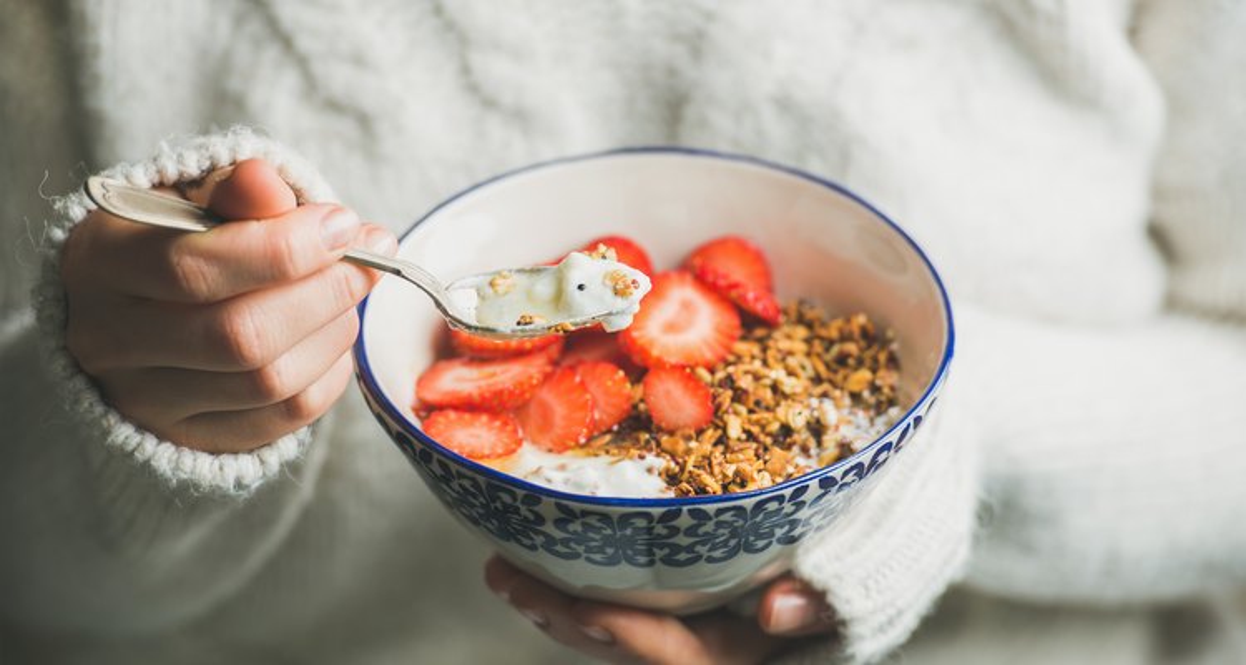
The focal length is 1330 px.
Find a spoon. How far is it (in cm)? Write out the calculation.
Pixel: (407, 271)
Edges: (83, 187), (622, 311)
Span in the image = √((622 − 83)² + (311 − 187)²) = 553 px
True span ≈ 13.3 cm
Depth = focal length × true span ÷ span in the image = 1330 × 13.3 ÷ 553 = 32.0 cm
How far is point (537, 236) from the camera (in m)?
0.434
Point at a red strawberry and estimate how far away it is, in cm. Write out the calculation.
Pixel: (484, 381)
Edges: (416, 391), (549, 373)
Span in the image = √((549 − 416)² + (391 − 373)²) = 134 px
True span ≈ 4.0 cm
Depth = focal length × true span ÷ span in the image = 1330 × 4.0 ÷ 134 = 39.7 cm
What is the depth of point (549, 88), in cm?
47.8
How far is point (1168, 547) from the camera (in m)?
0.508
